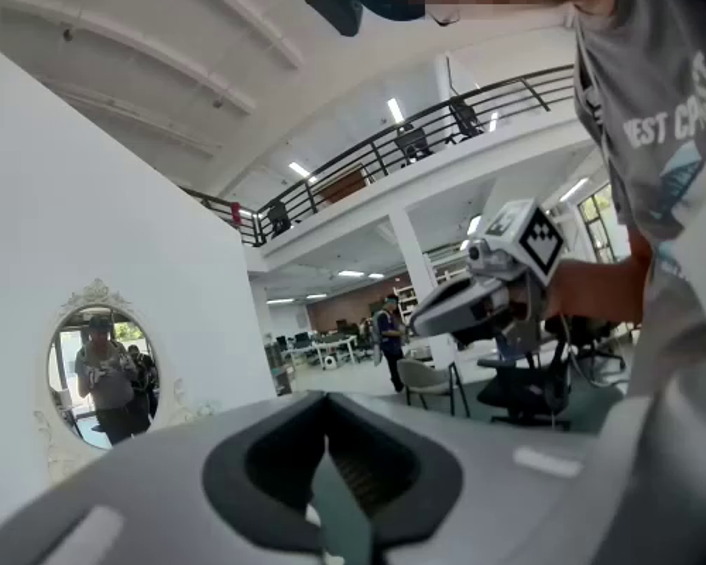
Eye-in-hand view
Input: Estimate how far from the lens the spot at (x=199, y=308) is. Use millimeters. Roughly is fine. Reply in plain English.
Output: In camera coordinates, the spot at (x=199, y=308) has a depth of 982 mm.
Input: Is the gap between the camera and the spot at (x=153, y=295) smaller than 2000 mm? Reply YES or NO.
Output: YES.
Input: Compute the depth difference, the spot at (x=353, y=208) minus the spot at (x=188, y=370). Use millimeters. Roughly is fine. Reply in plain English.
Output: The additional distance from the camera to the spot at (x=353, y=208), beyond the spot at (x=188, y=370), is 2411 mm.
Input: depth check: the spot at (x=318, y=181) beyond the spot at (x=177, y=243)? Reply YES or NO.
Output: YES.
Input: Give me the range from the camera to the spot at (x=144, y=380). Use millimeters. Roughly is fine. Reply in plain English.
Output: Along the camera's viewing axis, the spot at (x=144, y=380) is 606 mm out.
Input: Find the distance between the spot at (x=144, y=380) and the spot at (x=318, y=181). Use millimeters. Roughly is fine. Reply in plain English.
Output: The direct distance between the spot at (x=144, y=380) and the spot at (x=318, y=181) works out to 3895 mm.
